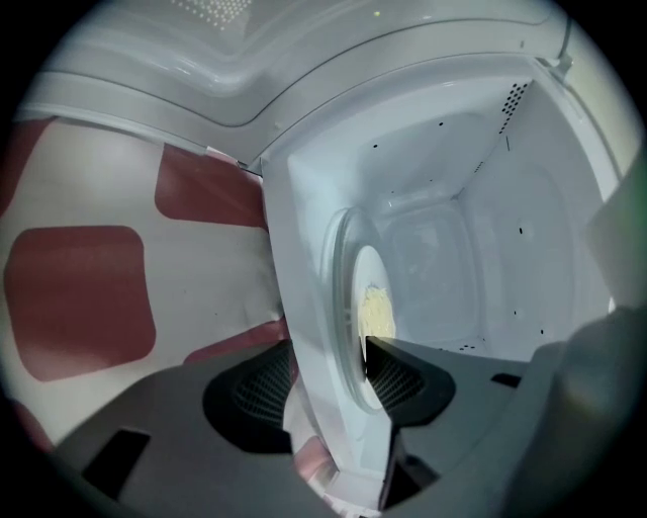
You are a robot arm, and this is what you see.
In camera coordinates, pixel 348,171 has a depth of 13.4 centimetres.
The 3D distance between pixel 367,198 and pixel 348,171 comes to 8.8 centimetres.
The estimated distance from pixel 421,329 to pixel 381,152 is 32.6 centimetres.
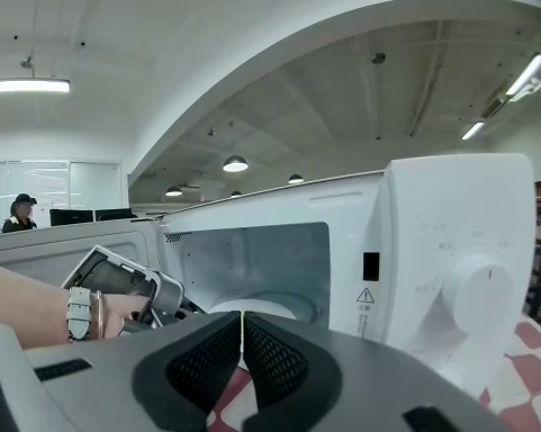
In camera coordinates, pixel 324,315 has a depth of 27.7 centimetres.
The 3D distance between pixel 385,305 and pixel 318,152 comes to 644.4 centimetres.
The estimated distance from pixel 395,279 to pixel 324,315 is 23.7 centimetres.
